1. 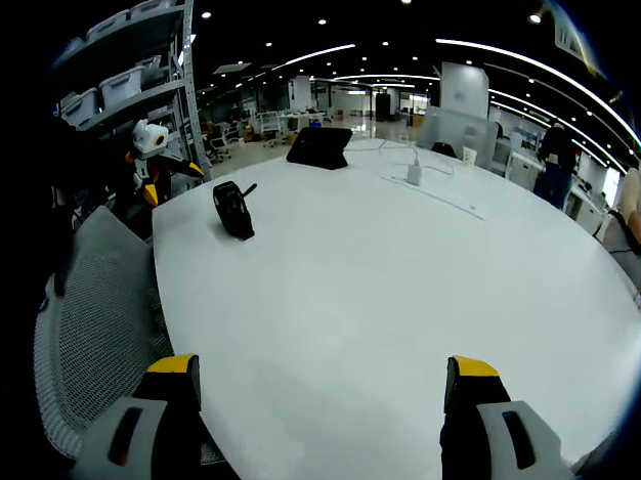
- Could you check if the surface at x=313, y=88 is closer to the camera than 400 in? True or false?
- true
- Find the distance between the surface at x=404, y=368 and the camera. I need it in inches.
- The camera is 6.6 in from the surface at x=404, y=368.
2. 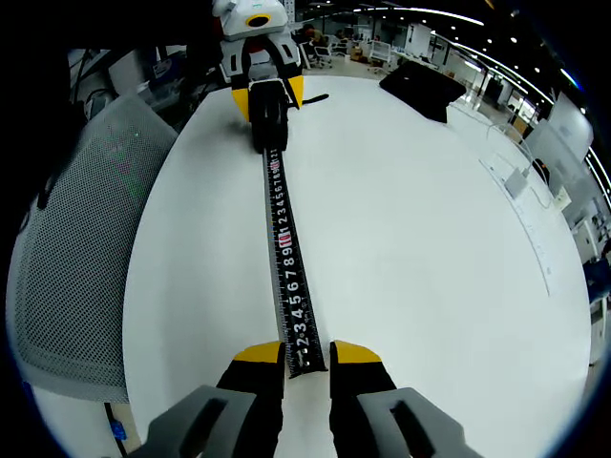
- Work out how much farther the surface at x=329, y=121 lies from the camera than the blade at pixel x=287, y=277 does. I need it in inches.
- It's 5.0 in farther away.
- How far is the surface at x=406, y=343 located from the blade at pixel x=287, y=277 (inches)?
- I'd say 4.3 in.
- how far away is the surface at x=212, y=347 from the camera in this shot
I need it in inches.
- About 5.1 in.
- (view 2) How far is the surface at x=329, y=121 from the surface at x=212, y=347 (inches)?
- The distance is about 13.0 in.
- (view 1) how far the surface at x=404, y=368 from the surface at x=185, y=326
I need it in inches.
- Close to 9.9 in.
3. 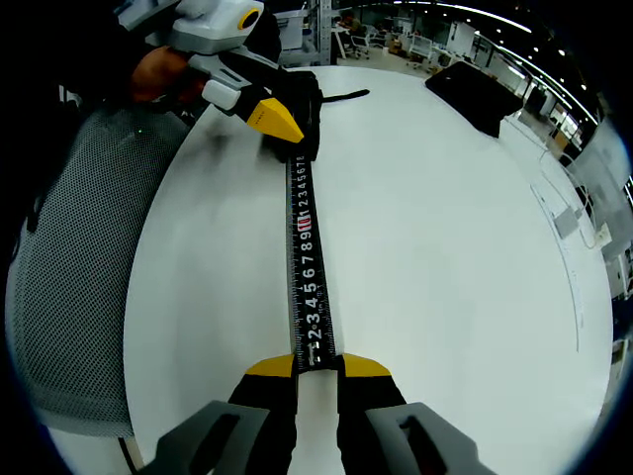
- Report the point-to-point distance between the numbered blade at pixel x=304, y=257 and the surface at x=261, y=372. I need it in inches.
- 3.0 in or so.
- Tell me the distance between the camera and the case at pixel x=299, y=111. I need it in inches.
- Looks like 6.5 in.
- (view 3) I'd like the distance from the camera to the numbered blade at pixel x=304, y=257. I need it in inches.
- It's about 5.3 in away.
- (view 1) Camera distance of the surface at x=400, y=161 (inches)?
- 26.3 in.
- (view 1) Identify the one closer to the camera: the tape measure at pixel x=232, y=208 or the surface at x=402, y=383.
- The surface at x=402, y=383 is the nearer one.
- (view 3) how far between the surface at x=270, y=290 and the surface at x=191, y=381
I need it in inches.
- Best guess: 3.9 in.
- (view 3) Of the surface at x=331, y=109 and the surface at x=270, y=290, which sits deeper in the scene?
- the surface at x=331, y=109
